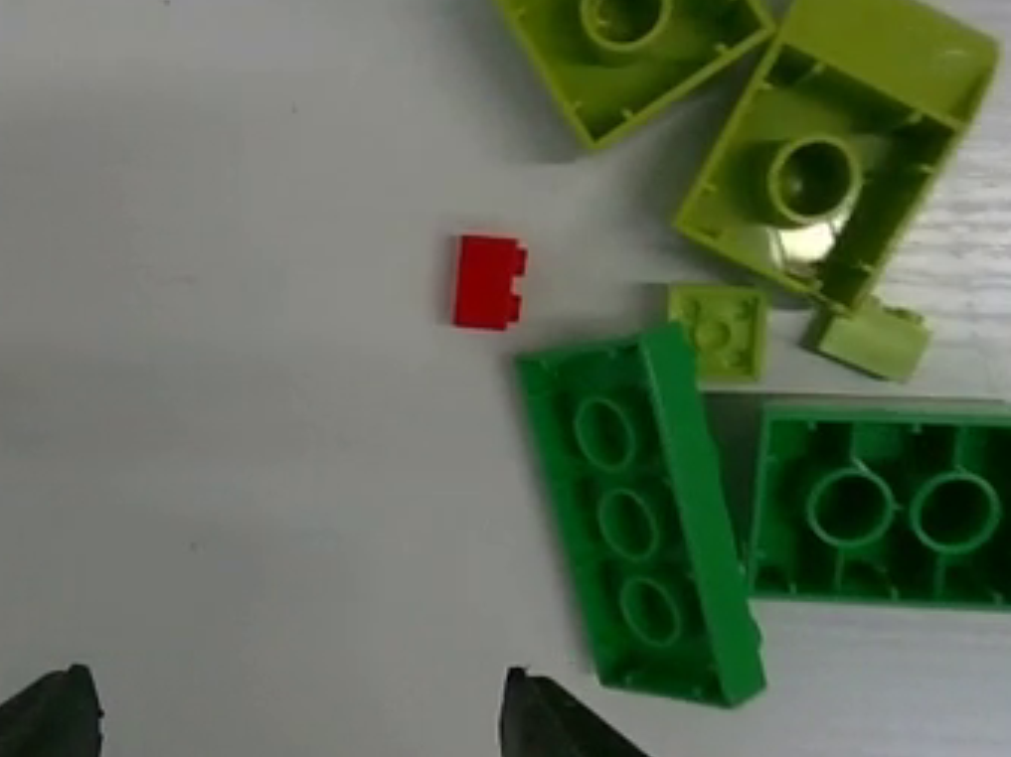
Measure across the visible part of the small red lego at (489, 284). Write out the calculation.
Real span ≈ 1.6 cm
Opposite edges: (485, 329), (494, 237)
Apparent span = √((494 − 485)² + (329 − 237)²) = 92 px
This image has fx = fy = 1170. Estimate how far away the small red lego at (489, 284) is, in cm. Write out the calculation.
Distance from the camera = focal length × real span ÷ apparent span = 1170 × 1.6 ÷ 92 = 20.3 cm
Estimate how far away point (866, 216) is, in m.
0.182
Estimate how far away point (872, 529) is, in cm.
18.6
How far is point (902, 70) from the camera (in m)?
0.172
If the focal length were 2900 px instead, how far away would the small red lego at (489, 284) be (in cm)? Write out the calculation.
Distance from the camera = focal length × real span ÷ apparent span = 2900 × 1.6 ÷ 92 = 50.4 cm
